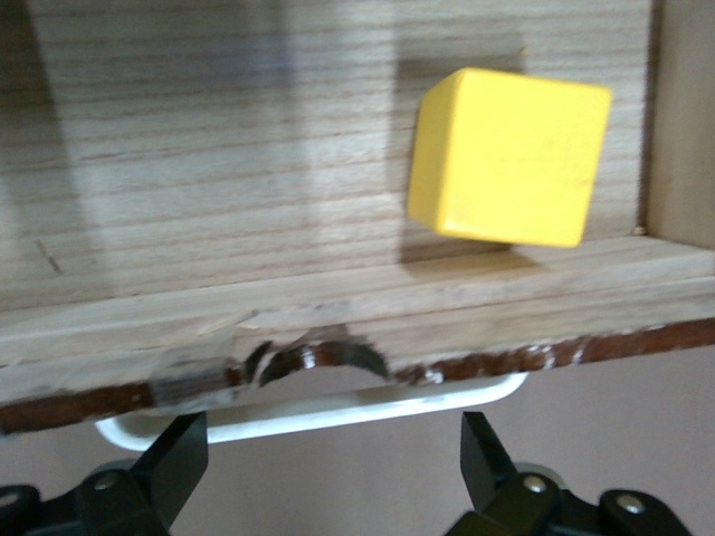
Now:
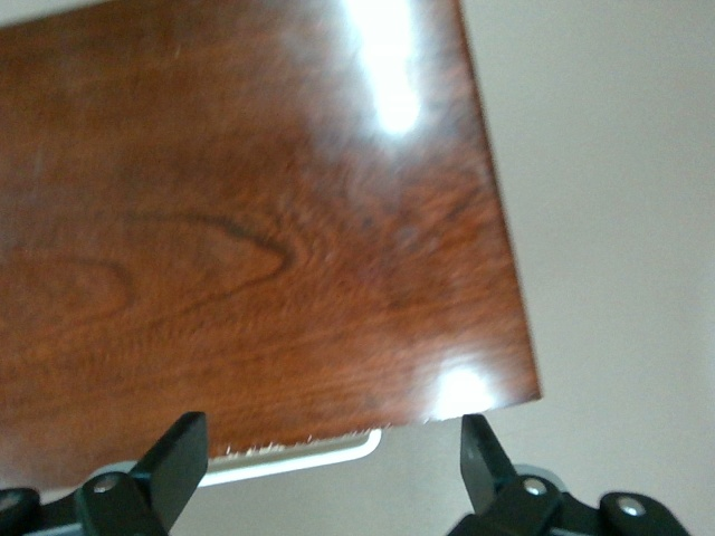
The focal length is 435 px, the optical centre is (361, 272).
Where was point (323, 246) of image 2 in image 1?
out of view
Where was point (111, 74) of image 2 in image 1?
out of view
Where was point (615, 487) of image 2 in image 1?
[690, 291]
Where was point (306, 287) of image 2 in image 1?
out of view
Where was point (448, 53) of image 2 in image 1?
out of view
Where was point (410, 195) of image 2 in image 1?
out of view
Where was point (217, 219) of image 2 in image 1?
out of view
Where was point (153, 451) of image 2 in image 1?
on the gripper
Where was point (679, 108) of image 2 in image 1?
out of view
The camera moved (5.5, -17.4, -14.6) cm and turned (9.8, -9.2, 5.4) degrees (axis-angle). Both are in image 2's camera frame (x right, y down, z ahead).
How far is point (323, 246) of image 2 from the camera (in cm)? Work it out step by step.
In image 1: out of view, so can't triangulate
Depth by eye ≈ 22.9 cm
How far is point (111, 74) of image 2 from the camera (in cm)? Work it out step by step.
In image 1: out of view, so can't triangulate
Depth by eye ≈ 23.2 cm
